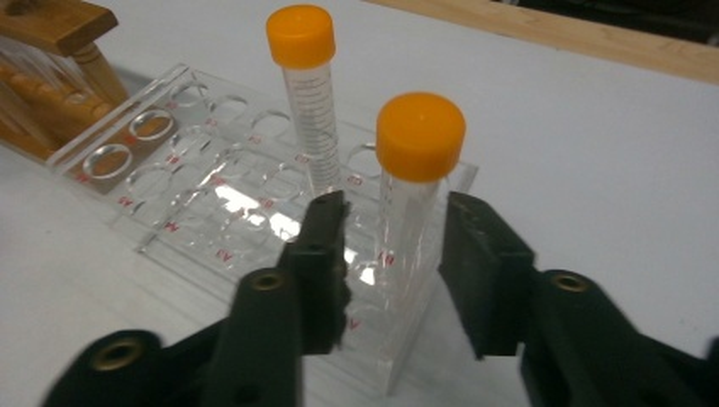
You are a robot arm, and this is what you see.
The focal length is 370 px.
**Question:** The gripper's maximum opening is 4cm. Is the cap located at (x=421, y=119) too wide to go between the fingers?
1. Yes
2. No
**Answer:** 2. No

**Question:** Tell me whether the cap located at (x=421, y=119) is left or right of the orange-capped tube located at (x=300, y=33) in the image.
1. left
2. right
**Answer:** 2. right

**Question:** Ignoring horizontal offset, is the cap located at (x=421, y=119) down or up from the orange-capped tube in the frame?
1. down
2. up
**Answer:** 1. down

